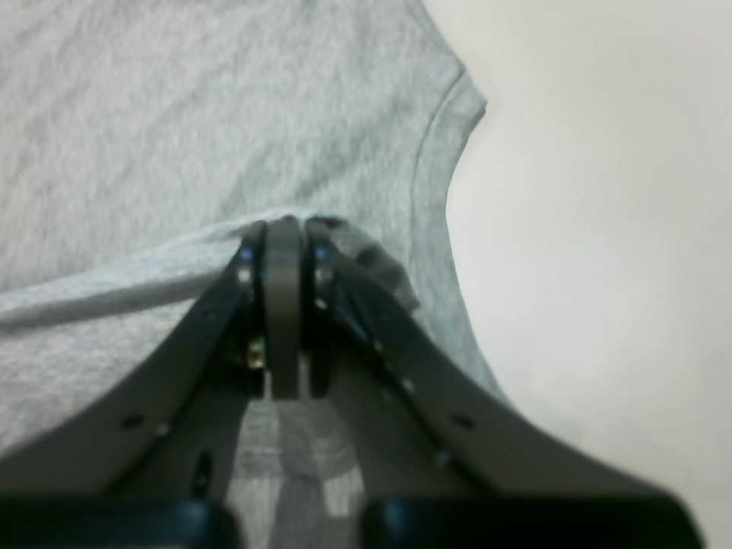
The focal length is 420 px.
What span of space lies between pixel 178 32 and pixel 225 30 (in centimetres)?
3.1

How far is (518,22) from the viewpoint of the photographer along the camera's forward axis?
25.0 centimetres

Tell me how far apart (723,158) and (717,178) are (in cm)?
1.3

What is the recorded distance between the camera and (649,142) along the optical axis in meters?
0.228

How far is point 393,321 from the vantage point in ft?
0.272

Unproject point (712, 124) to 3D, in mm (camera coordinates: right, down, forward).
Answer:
(176, -76, 230)

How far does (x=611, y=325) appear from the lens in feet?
0.658

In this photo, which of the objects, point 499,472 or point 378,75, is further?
point 378,75

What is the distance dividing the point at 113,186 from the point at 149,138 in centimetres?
3.5

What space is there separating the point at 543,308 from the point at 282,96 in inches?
7.05

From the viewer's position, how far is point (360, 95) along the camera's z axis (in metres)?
0.236

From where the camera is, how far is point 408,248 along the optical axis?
0.210 m

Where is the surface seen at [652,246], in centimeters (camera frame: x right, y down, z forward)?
(13.4, -1.3, 21.2)

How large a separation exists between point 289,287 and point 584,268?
6.51 inches

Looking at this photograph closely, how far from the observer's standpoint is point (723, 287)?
0.206m

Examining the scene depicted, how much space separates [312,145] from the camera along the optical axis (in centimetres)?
22.7

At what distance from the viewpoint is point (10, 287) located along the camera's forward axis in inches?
8.12

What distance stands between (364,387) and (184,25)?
0.900 ft

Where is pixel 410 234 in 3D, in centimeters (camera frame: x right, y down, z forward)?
(2.1, -2.0, 21.2)

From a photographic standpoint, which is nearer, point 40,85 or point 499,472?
point 499,472
